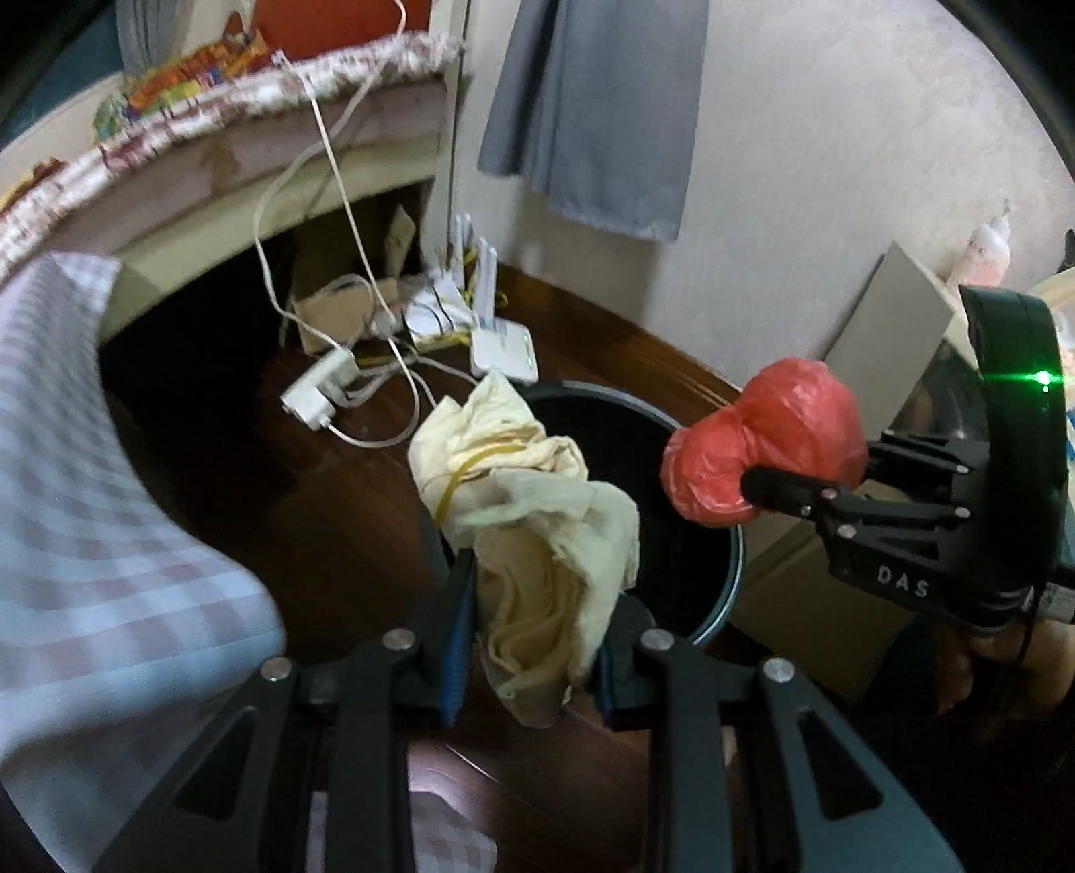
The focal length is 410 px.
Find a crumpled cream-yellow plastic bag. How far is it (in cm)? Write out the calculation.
Position in the image: (531, 530)
Opposite edges: (477, 565), (636, 506)
Span in pixels = √((636 − 477)² + (565 − 506)²) = 170 px
Real span ≈ 4.4 cm
Distance from the camera = focal length × real span ÷ span in pixels = 410 × 4.4 ÷ 170 = 10.6 cm
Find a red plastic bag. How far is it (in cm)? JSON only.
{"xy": [766, 446], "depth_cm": 15.8}
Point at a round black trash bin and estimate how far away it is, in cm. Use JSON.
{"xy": [699, 537], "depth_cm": 33.2}
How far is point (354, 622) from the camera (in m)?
0.432
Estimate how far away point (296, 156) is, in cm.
40.1
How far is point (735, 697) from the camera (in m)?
0.062
